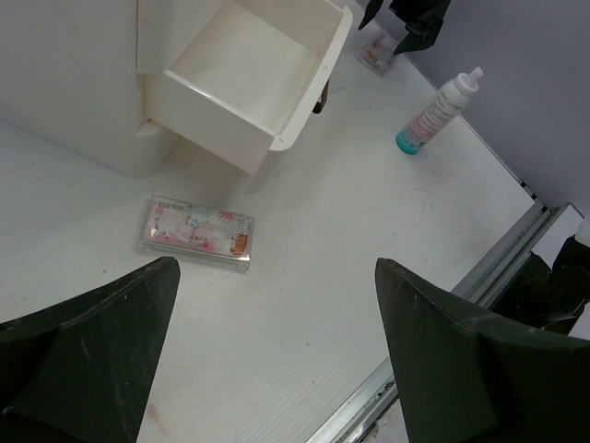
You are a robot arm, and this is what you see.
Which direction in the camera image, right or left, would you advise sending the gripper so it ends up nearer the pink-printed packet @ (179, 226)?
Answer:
Left
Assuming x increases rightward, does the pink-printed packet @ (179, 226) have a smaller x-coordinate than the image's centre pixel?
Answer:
Yes
